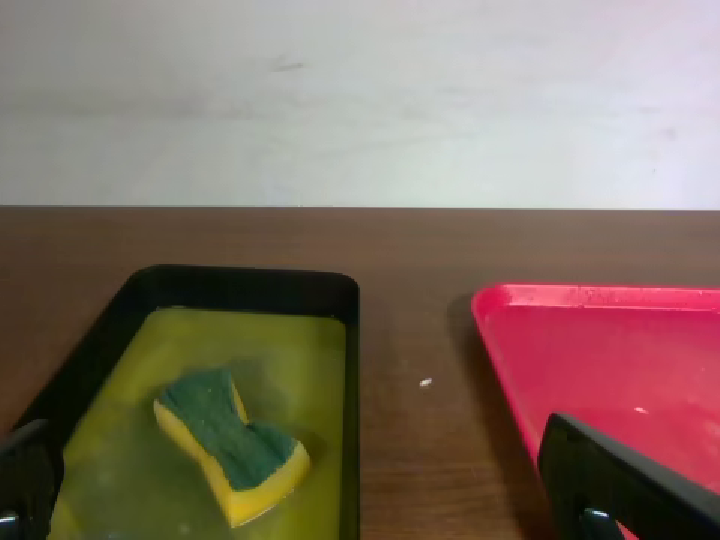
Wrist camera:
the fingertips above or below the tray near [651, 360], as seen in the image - Below.
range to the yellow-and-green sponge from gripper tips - 176 mm.
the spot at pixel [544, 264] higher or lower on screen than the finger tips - Higher.
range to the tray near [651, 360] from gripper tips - 382 mm.
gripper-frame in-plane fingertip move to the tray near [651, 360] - Right by 265 mm, down by 150 mm.
